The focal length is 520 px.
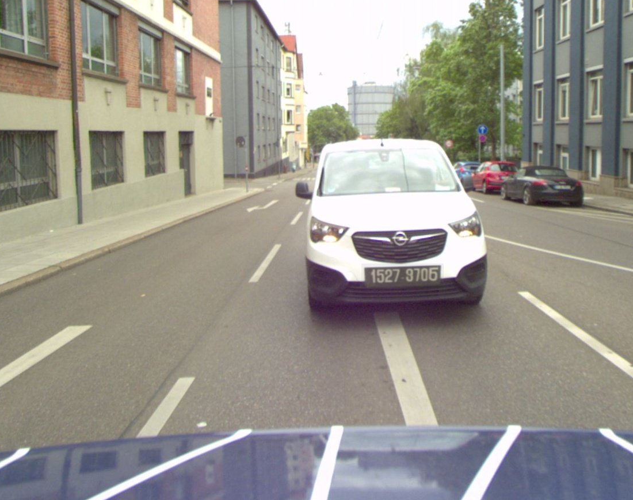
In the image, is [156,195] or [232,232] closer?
[232,232]

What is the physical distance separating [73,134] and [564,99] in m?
21.3

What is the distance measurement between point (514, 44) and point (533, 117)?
12869 millimetres

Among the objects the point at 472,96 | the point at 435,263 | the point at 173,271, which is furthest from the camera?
the point at 472,96

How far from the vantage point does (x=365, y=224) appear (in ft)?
16.2

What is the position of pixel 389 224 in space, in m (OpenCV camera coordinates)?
(0.69, -0.26, 4.92)

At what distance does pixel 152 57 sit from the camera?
18.2 meters

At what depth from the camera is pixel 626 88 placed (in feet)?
58.9

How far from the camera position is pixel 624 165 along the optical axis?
61.2ft

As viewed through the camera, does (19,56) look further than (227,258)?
Yes

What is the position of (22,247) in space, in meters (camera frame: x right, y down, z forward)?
(-5.73, -0.11, 10.65)

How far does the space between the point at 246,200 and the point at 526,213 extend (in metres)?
12.5

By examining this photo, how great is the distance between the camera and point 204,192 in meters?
25.1

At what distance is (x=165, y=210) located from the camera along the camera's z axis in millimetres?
17825

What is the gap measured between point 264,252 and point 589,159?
57.3 ft

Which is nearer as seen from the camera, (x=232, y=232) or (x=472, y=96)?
(x=232, y=232)

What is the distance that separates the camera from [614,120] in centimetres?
1874

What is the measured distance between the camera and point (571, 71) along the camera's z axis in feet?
72.5

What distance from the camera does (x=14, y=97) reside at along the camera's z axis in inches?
411

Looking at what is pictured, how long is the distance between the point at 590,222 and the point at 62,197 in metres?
13.2

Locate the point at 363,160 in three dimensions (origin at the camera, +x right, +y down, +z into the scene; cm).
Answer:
(57, -106, 606)

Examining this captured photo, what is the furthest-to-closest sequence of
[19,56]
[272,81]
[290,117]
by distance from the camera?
[290,117] → [272,81] → [19,56]

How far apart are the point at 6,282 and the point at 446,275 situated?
6.39m
